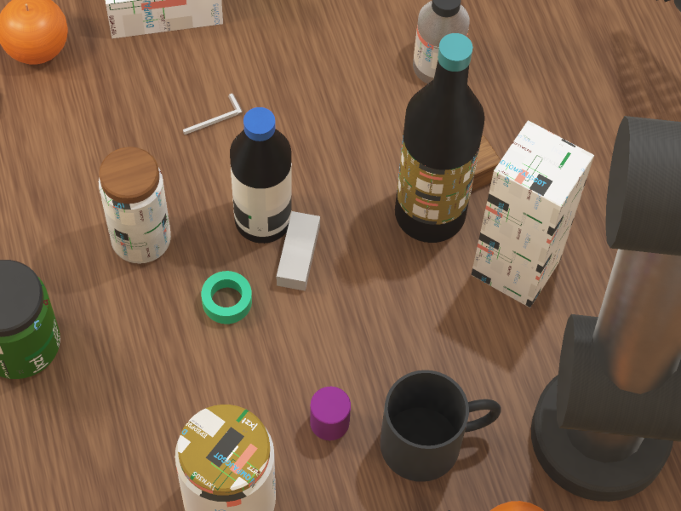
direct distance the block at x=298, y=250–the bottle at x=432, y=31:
0.27 metres
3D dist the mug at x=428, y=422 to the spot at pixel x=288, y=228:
0.25 metres
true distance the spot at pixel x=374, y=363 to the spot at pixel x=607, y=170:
0.34 metres
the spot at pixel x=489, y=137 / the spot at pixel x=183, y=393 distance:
0.44 metres
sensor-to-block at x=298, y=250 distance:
1.62 metres
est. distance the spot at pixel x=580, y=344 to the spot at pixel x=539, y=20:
0.53 metres
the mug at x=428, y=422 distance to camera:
1.56 metres
